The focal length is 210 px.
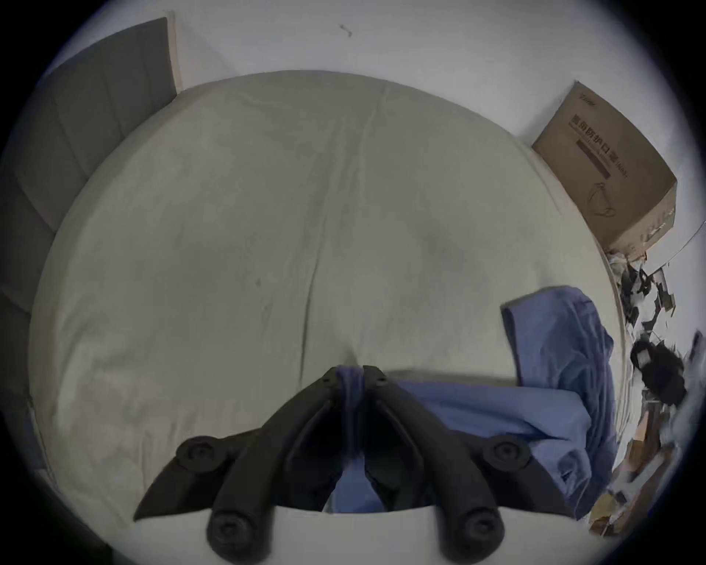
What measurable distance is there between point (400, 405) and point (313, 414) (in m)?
0.034

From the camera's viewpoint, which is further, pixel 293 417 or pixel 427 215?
pixel 427 215

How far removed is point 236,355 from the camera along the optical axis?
113 mm

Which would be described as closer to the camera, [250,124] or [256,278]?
[256,278]

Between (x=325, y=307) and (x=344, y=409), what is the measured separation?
6.9 centimetres

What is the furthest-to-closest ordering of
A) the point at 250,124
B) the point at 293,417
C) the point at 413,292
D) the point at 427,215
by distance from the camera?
the point at 250,124
the point at 427,215
the point at 413,292
the point at 293,417

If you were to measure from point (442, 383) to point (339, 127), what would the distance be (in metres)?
0.319

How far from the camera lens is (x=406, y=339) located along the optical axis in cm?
13.7

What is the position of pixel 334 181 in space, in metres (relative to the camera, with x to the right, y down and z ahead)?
(-0.019, -0.099, 0.187)

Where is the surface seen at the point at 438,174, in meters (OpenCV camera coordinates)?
(0.108, -0.139, 0.230)

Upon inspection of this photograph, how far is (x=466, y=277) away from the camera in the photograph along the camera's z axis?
169mm

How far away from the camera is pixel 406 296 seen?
0.150m

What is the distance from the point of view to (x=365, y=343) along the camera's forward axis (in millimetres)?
132

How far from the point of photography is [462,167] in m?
0.256

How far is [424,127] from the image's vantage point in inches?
11.73

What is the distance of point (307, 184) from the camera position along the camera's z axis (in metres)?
0.180

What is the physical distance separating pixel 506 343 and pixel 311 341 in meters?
0.166

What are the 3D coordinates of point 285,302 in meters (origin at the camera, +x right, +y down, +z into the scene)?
(-0.045, 0.013, 0.133)

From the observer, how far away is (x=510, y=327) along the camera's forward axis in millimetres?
159

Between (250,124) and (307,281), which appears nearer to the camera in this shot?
(307,281)

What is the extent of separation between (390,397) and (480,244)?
0.612 ft

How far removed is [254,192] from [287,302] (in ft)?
0.367

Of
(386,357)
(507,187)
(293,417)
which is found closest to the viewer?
(293,417)
